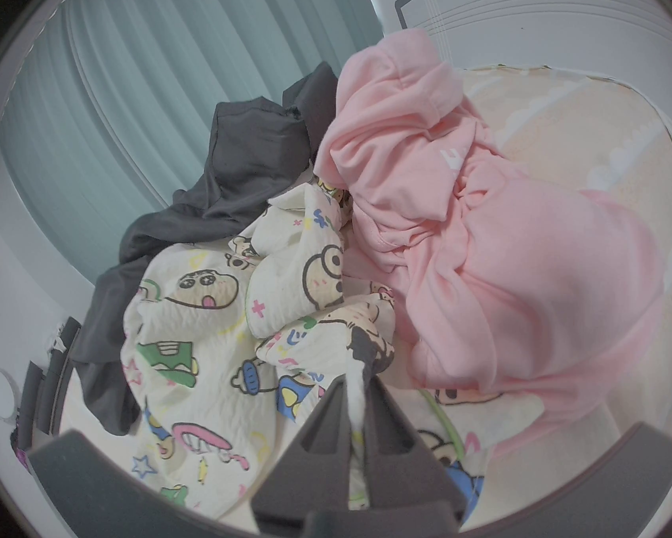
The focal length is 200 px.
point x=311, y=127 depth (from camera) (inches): 4.9
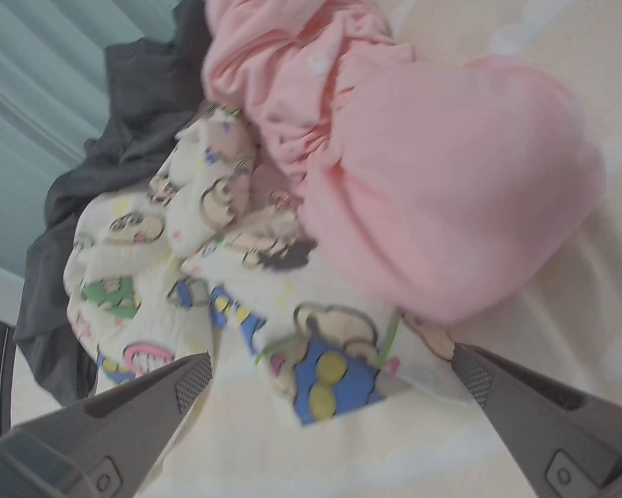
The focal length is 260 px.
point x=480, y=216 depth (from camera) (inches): 3.4
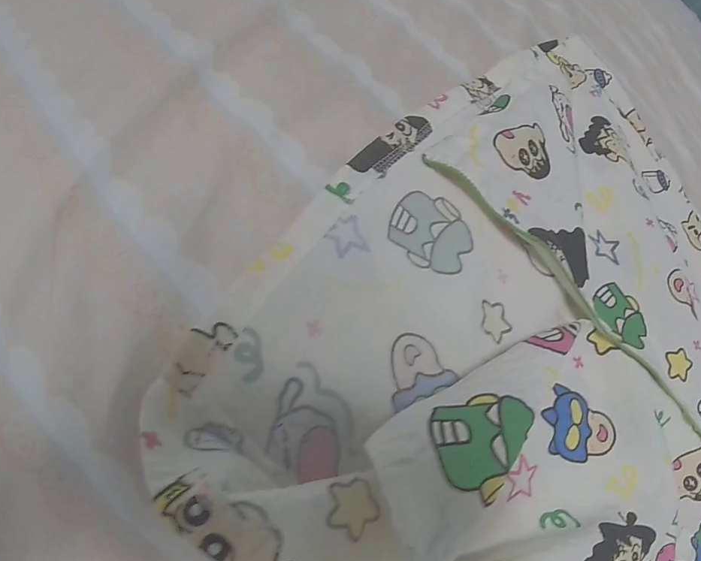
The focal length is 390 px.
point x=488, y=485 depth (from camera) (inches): 4.4
